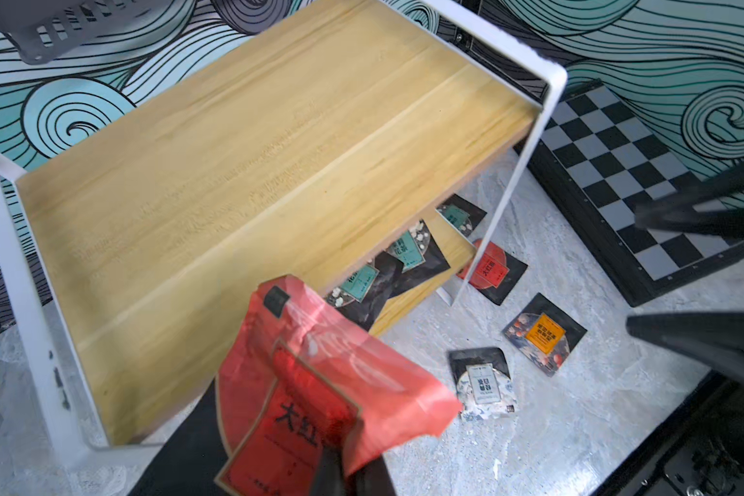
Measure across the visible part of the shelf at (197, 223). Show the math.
Real size ≈ 29.4 cm
Opposite edges: (64, 320), (445, 44)
Size in pixels = √((445 - 64)² + (320 - 44)²) = 470 px
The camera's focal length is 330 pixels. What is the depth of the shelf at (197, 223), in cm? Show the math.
Distance from the camera = focal length · real size / size in pixels = 330 · 29.4 / 470 = 20.6 cm
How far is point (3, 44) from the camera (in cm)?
37.3
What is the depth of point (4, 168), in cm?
20.6
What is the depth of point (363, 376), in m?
0.093
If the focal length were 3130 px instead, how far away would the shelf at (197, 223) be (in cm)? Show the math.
Distance from the camera = focal length · real size / size in pixels = 3130 · 29.4 / 470 = 195.8 cm
